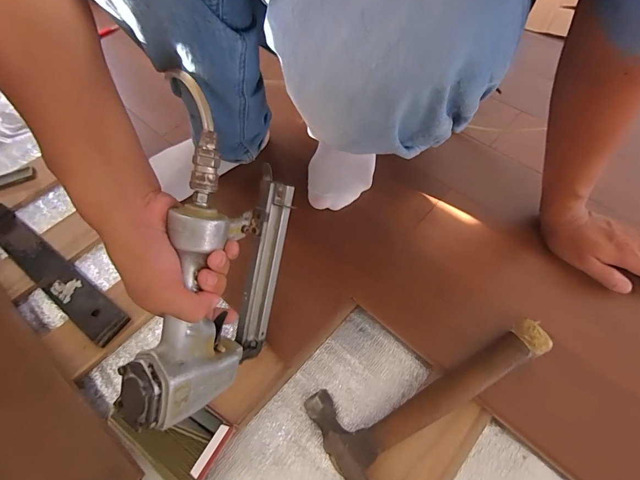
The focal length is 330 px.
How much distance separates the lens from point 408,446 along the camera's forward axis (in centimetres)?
38.2

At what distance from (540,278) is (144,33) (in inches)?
22.14

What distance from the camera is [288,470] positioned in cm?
36.6

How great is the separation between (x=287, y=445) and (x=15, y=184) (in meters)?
0.613

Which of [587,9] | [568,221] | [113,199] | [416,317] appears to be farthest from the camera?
[416,317]

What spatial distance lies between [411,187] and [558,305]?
0.877 ft

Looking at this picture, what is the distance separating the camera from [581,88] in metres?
0.357

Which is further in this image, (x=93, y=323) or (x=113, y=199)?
(x=93, y=323)

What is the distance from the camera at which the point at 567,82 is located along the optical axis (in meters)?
0.366

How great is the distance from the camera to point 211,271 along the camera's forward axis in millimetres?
287

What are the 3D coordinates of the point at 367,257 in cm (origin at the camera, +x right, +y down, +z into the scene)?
(7.6, 2.9, 54.4)

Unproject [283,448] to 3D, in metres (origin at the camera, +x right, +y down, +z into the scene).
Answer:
(-0.043, 0.241, 0.378)

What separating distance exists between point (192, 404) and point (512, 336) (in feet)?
1.167

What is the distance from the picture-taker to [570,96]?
37.1 cm

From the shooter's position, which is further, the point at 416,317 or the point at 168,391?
the point at 416,317

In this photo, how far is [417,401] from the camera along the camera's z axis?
377mm

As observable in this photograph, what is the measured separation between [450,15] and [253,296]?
12.02 inches

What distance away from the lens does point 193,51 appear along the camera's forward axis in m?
0.275

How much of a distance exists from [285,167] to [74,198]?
40.3cm

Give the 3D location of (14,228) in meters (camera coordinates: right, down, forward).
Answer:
(-0.483, -0.017, 0.518)

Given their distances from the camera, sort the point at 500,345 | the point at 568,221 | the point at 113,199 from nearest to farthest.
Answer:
the point at 113,199 → the point at 500,345 → the point at 568,221

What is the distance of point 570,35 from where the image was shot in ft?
1.128

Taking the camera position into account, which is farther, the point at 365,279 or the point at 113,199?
the point at 365,279
